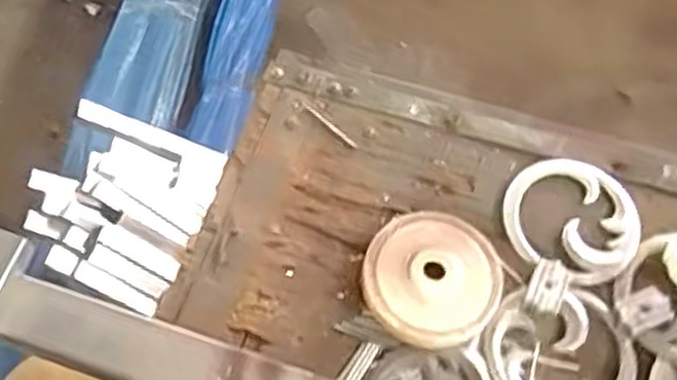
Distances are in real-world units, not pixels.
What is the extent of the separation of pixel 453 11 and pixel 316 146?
4.317 feet

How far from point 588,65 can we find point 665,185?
117.4 centimetres

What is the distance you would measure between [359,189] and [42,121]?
1052mm

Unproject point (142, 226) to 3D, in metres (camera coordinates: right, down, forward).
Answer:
(-0.260, 0.048, 1.026)

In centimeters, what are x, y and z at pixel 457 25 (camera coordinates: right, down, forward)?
(28.2, -39.1, 183.0)

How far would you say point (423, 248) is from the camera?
55.7cm

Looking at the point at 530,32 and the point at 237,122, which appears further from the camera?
the point at 530,32

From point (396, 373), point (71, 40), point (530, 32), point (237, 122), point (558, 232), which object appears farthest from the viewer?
point (530, 32)

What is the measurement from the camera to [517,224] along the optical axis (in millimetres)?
587

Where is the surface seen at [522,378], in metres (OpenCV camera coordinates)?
(0.123, 0.126, 0.533)

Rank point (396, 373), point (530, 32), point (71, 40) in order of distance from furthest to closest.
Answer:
point (530, 32) > point (71, 40) > point (396, 373)

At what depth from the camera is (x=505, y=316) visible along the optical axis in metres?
0.56

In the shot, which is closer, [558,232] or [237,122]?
[558,232]

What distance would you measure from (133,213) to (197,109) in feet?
0.87

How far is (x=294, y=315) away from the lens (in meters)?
0.55

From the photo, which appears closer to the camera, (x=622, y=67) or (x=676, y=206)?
(x=676, y=206)

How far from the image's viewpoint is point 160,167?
43.56 inches

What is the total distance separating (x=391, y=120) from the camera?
62.5 cm

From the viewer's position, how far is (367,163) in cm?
60.7

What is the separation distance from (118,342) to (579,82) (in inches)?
57.44

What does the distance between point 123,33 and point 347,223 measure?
0.87m

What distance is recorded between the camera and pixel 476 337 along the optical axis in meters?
0.54

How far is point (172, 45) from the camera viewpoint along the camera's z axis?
1.30 m
